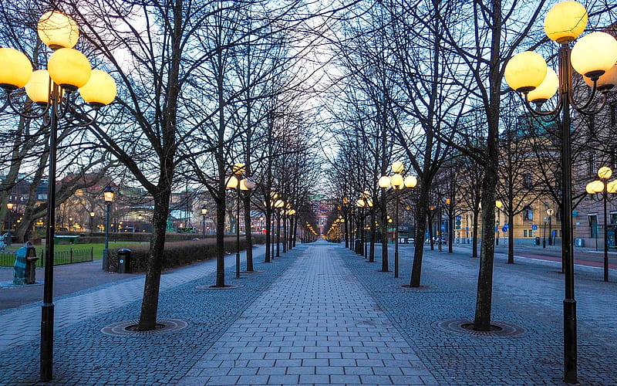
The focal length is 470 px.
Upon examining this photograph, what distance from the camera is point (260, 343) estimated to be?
7.16m

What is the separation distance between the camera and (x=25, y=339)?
293 inches

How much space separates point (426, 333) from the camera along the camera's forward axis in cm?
782

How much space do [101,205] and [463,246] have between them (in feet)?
153

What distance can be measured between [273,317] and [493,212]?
4.56 metres

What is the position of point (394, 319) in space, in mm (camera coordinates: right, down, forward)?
(1640, 2420, 9055)

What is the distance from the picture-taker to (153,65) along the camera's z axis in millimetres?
7715

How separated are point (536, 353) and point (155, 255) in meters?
6.13

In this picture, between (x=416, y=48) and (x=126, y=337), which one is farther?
(x=416, y=48)

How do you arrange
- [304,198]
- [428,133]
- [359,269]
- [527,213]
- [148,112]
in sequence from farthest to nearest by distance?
1. [527,213]
2. [304,198]
3. [359,269]
4. [428,133]
5. [148,112]

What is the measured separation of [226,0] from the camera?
632 cm

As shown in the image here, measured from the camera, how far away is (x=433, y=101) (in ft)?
43.2

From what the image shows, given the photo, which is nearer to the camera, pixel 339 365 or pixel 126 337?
pixel 339 365

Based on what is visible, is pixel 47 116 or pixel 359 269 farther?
pixel 359 269

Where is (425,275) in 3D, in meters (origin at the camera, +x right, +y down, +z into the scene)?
(4.59, 3.23, 18.66)

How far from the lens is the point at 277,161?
25.9 metres

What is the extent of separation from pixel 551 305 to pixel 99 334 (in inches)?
379

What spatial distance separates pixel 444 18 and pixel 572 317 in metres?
5.09

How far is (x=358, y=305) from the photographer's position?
1095cm

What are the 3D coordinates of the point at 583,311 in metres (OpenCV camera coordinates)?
(5.89, 2.53, 10.16)

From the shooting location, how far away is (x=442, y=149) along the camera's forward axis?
17.0 metres

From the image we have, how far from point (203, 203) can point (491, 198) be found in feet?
125

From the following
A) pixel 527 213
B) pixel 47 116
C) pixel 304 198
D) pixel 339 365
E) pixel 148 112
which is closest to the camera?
pixel 339 365
